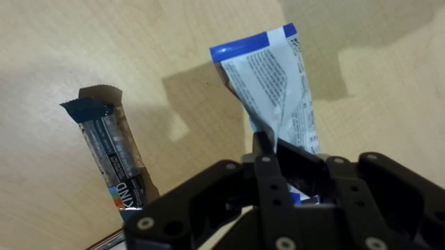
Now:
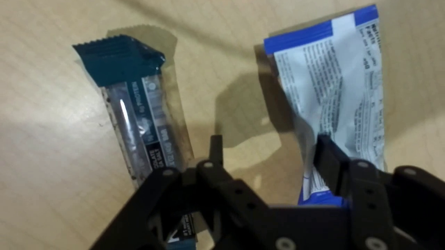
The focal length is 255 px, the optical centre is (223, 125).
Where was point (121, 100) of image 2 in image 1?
[90, 130]
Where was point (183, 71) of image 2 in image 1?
[128, 109]
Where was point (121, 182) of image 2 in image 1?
[96, 175]
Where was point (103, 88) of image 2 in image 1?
[79, 124]
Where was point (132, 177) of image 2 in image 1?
[102, 173]
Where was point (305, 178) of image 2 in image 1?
moved
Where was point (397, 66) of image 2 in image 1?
hidden
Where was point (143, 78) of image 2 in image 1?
[102, 117]
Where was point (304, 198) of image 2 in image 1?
hidden
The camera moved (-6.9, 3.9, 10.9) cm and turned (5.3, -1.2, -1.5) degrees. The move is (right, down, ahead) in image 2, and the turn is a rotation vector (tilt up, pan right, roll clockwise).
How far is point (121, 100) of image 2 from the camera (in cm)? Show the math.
In image 1: (90, 130)
Lens distortion: small
With the camera's turn undone = (90, 130) rotated by (-5.3, 1.2, 1.5) degrees = (96, 150)
Disparity in y = 150 - 100 = 50 px
Pixels from centre = 150 - 125 = 25 px
Depth = (focal length * move down - pixels from centre * move ahead) / disparity = (255 * 3.9 - 25 * 10.9) / 50 = (994.5 - 272.5) / 50 = 722 / 50 = 14.4 cm
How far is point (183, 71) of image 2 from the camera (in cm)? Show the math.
In image 1: (128, 109)
Lens distortion: small
With the camera's turn undone = (128, 109) rotated by (-5.3, 1.2, 1.5) degrees = (134, 130)
Disparity in y = 130 - 71 = 59 px
Pixels from centre = 130 - 125 = 5 px
Depth = (focal length * move down - pixels from centre * move ahead) / disparity = (255 * 3.9 - 5 * 10.9) / 59 = (994.5 - 54.5) / 59 = 940 / 59 = 15.9 cm
